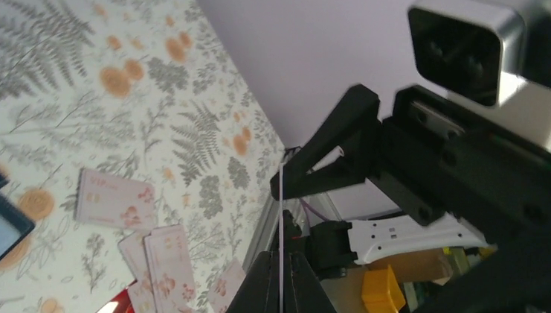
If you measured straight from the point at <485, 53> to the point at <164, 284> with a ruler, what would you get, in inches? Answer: Roughly 14.8 in in a straight line.
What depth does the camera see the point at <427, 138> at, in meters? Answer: Estimated at 0.180 m.
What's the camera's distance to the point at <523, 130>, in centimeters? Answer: About 15.1 cm from the camera.
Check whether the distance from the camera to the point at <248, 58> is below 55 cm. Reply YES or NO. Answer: NO
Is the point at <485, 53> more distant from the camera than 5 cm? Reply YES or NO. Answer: YES
